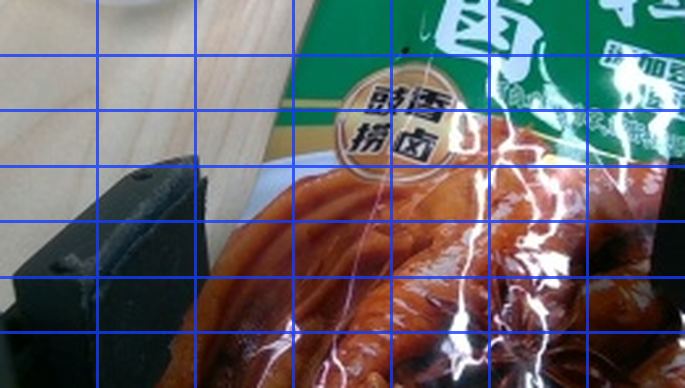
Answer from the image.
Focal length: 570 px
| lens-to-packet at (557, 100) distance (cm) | 11.1 |
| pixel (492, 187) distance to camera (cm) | 10.4 |
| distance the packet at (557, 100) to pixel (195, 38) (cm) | 7.8 |
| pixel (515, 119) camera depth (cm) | 11.0 |
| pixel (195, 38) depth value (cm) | 12.5 |
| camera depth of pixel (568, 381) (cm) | 9.5 |
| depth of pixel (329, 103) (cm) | 11.5 |
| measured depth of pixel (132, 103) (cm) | 11.9 |
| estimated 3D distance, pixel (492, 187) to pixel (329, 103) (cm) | 3.6 |
